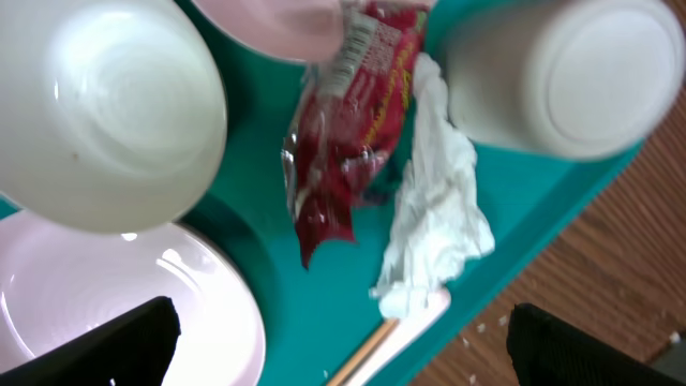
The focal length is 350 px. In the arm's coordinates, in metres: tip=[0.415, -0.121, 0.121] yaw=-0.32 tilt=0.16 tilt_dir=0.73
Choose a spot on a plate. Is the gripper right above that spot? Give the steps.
Plate: pixel (79, 277)
Going straight down, the gripper lands at: (329, 212)
Error right in the picture ≈ -0.160 m
Error up in the picture ≈ -0.061 m
Picture right, in the arm's axes = (cos(yaw), sin(yaw)) = (cos(-0.32), sin(-0.32)) = (0.949, -0.315)
Picture up, in the arm's axes = (-sin(yaw), cos(yaw)) = (0.315, 0.949)
Move = error right · picture right + error up · picture up = -0.160 · (0.949, -0.315) + (-0.061) · (0.315, 0.949) = (-0.171, -0.007) m
Goal = tip + move = (0.415, -0.121) + (-0.171, -0.007) = (0.244, -0.128) m
Distance to move = √((-0.171)² + (-0.007)²) = 0.171 m
Lined up (within 0.02 m)? 0.171 ≥ 0.02, so no
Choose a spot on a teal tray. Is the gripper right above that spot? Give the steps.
Teal tray: pixel (319, 311)
Going straight down, the gripper lands at: (329, 212)
Error right in the picture ≈ -0.005 m
Error up in the picture ≈ -0.092 m
Picture right, in the arm's axes = (cos(yaw), sin(yaw)) = (cos(-0.32), sin(-0.32)) = (0.949, -0.315)
Picture up, in the arm's axes = (-sin(yaw), cos(yaw)) = (0.315, 0.949)
Move = error right · picture right + error up · picture up = -0.005 · (0.949, -0.315) + (-0.092) · (0.315, 0.949) = (-0.034, -0.086) m
Goal = tip + move = (0.415, -0.121) + (-0.034, -0.086) = (0.381, -0.207) m
Distance to move = √((-0.034)² + (-0.086)²) = 0.092 m
Lined up (within 0.02 m)? 0.092 ≥ 0.02, so no
